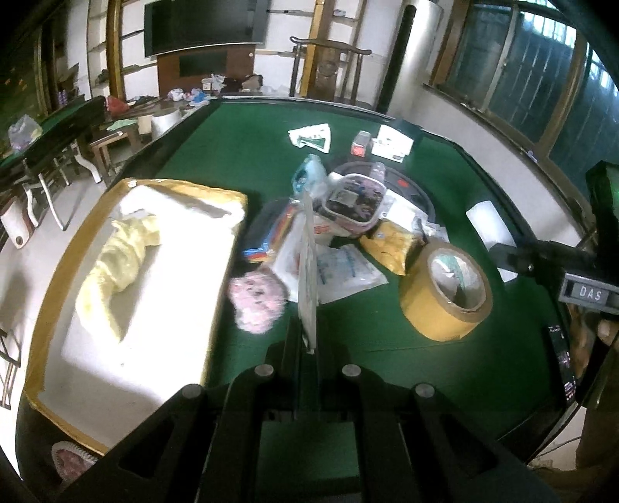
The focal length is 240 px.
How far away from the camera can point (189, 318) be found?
0.665 feet

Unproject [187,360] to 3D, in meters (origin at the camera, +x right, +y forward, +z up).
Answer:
(-0.105, 0.178, -0.087)

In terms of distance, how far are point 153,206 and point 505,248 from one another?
13.54 inches

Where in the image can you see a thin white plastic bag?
[308, 270]

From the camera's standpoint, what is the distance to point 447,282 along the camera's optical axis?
0.252 metres

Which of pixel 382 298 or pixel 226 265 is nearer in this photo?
pixel 226 265

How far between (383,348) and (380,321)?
3.0cm

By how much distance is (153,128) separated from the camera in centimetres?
148.3

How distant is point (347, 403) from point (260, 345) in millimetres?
147

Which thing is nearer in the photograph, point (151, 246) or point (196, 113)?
point (151, 246)

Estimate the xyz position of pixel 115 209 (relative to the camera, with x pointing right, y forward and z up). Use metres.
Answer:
(-0.250, 0.233, 0.068)

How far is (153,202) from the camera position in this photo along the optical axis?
0.740 feet

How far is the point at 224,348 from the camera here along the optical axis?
0.640 feet

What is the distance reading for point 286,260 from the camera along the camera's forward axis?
226 mm

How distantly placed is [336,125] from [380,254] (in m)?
0.441

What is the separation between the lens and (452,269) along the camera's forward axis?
25.1cm

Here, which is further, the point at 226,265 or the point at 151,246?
the point at 151,246

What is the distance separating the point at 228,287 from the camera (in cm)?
20.5
